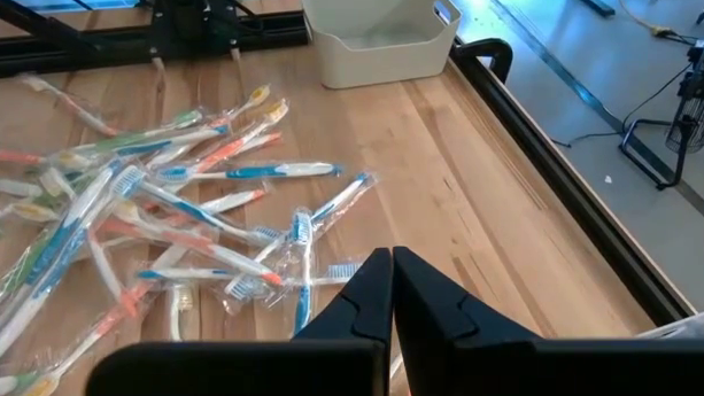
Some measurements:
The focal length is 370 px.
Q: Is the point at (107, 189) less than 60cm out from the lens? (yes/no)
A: yes
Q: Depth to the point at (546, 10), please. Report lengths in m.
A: 2.553m
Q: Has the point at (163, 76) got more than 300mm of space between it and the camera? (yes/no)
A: yes
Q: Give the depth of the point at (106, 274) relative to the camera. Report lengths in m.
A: 0.301m
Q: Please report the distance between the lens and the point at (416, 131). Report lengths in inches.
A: 17.6in
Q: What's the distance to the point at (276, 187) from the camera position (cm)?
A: 38.7cm
